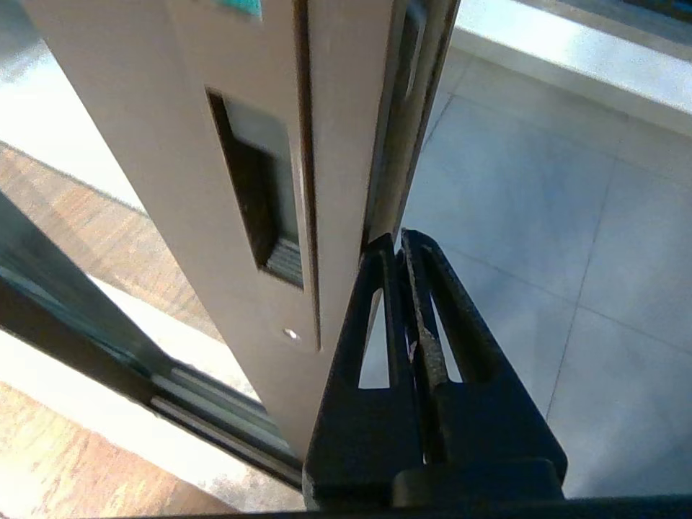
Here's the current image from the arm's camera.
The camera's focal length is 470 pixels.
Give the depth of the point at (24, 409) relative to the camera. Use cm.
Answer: 117.7
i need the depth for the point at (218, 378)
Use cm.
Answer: 115.9
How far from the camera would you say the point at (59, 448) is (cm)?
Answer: 113.4
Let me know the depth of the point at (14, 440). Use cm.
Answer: 114.8
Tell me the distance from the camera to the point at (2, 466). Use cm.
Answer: 112.6
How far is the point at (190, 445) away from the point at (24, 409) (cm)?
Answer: 43.1
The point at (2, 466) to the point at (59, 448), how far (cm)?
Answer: 13.2
